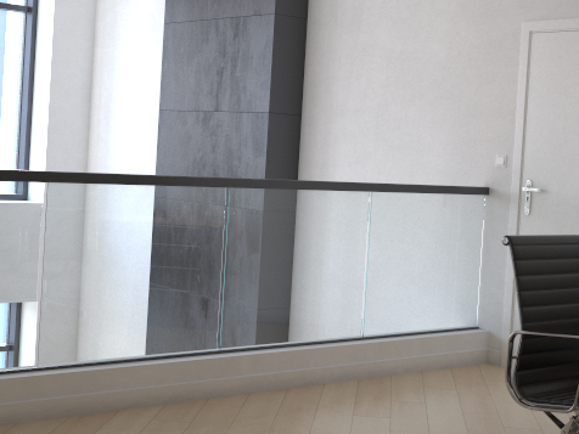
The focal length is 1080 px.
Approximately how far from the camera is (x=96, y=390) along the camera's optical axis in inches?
198

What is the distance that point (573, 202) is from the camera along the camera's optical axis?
6279mm

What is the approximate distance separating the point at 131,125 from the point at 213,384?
16.6ft

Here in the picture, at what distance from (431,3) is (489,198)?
141 centimetres

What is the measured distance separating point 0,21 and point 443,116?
208 inches

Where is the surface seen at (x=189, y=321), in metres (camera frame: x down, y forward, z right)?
(0.52, 5.43, -0.50)

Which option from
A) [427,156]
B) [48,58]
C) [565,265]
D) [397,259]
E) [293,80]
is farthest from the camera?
[48,58]

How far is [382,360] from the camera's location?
20.3ft

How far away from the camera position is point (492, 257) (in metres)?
6.75

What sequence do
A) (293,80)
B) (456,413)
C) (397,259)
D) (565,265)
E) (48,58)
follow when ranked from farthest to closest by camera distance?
(48,58), (293,80), (397,259), (456,413), (565,265)

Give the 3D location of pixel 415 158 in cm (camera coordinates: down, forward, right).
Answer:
(-40, 726, 85)

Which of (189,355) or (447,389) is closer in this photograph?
(189,355)

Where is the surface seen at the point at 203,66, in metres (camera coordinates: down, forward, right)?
(-1.21, 8.63, -0.69)

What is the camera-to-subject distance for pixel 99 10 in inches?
416

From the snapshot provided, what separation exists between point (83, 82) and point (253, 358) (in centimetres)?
572

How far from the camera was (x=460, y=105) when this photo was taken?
22.8ft

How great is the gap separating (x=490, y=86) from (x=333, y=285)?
174 centimetres

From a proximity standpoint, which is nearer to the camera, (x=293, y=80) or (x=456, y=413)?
(x=456, y=413)

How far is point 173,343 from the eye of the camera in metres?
5.37

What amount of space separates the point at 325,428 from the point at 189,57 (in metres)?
4.56

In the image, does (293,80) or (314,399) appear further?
(293,80)

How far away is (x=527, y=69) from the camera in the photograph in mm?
6530

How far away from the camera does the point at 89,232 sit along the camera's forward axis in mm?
5020
